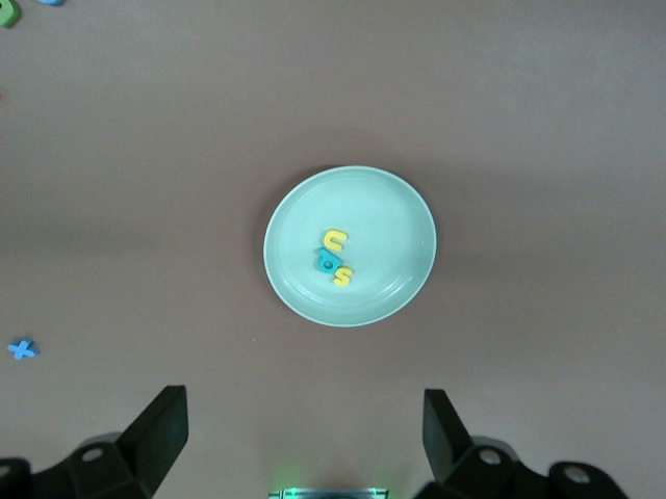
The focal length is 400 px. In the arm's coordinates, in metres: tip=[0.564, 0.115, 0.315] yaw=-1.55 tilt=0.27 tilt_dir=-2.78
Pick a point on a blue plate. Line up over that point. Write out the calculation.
Blue plate: at (352, 281)
Spot straight below the gripper: (297, 206)
Gap right in the image ~ 0.064 m
Gap up in the image ~ -0.099 m
Image right, in the arm's axes = (cos(yaw), sin(yaw)) = (cos(-1.55), sin(-1.55)) = (0.021, -1.000)
Image up, in the arm's axes = (-sin(yaw), cos(yaw)) = (1.000, 0.021)
Move = gap right * image right + gap up * image up = 0.064 * (0.021, -1.000) + (-0.099) * (1.000, 0.021) = (-0.098, -0.066) m
New position = tip + move = (0.564, 0.115) + (-0.098, -0.066) = (0.466, 0.049) m
Distance to move = sqrt((-0.098)**2 + (-0.066)**2) = 0.118 m
Lined up to begin with (within 0.02 m)? 0.118 >= 0.02, so no
